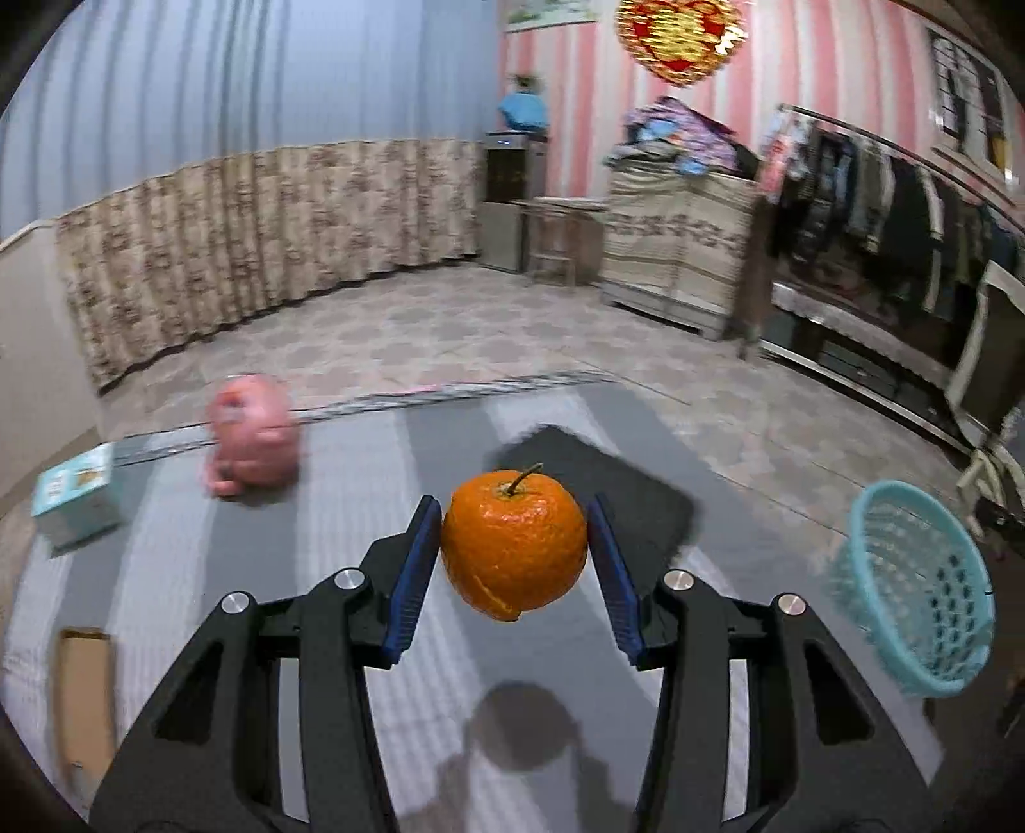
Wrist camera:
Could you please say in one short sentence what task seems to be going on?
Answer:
The gripper is holding an orange above a striped cloth, seemingly to move it somewhere.
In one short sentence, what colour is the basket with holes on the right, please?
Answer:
The basket is light blue.
Along the viewing direction, how far away is the thing at x=254, y=436?
Answer:
Approximately 0.250 m
I need to know which of the orange at x=514, y=545 and the striped grey bed cover at x=359, y=487 is farther from the camera.
Answer:
The striped grey bed cover
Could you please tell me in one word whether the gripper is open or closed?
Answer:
Closed
In the real world, how wide is the orange at x=514, y=545?
Answer:
Approximately 0.045 m
